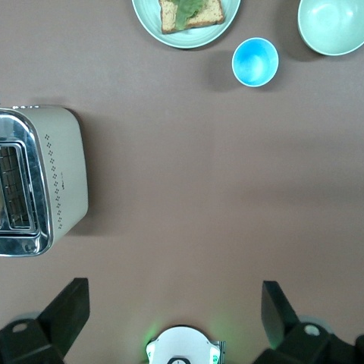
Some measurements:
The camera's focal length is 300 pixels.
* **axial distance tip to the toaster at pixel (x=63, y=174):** 36.6 cm.
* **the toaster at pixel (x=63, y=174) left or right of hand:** Left.
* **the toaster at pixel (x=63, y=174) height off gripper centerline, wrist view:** Up 4.9 cm.
